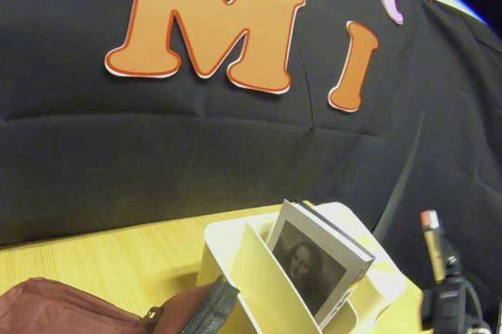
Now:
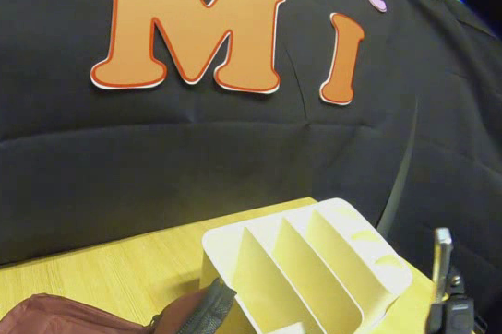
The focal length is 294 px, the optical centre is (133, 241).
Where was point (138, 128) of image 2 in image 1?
[147, 118]
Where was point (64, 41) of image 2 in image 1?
[82, 25]
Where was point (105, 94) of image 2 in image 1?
[117, 81]
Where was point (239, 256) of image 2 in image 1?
[239, 252]
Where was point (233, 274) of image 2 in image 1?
[231, 270]
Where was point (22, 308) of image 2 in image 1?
[17, 291]
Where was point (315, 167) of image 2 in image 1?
[315, 171]
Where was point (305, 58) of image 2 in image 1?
[318, 62]
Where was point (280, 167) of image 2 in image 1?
[282, 168]
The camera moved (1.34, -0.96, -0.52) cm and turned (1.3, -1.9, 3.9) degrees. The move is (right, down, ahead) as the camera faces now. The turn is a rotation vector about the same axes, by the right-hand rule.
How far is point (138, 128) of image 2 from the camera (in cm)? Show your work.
Same point in image 1: (147, 118)
Lens distortion: too large to triangulate
Estimated depth: about 45.8 cm
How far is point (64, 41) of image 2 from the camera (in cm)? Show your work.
Same point in image 1: (82, 25)
Lens distortion: too large to triangulate
Estimated depth: about 31.0 cm
